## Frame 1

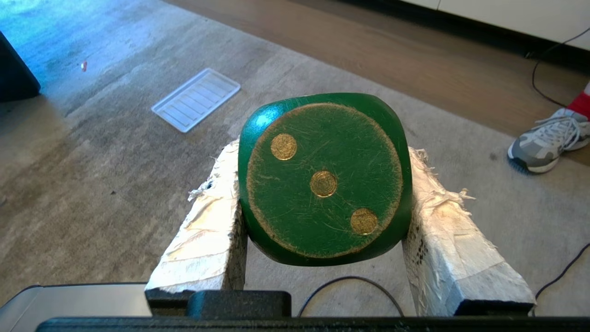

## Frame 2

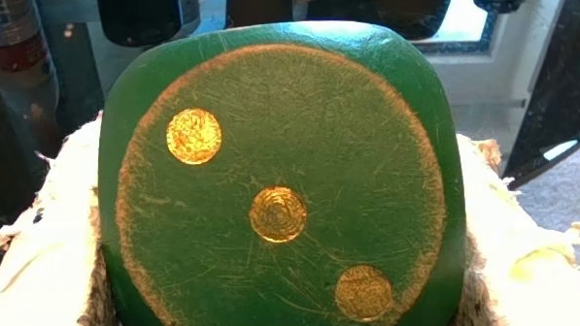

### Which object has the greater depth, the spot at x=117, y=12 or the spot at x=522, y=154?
the spot at x=117, y=12

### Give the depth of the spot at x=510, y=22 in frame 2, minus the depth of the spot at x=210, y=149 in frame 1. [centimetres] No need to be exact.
-37 cm

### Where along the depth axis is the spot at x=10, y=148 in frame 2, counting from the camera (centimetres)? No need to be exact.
42 cm

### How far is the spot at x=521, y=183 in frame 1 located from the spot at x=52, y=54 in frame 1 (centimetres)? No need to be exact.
180 cm

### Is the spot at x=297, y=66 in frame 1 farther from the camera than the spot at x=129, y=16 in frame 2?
yes

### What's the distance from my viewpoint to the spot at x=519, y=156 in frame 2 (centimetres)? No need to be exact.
43 cm

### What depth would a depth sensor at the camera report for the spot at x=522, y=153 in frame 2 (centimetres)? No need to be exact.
43 cm

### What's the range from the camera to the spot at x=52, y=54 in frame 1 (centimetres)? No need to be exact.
125 cm

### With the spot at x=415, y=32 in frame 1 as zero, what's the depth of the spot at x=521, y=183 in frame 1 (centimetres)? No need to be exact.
-41 cm

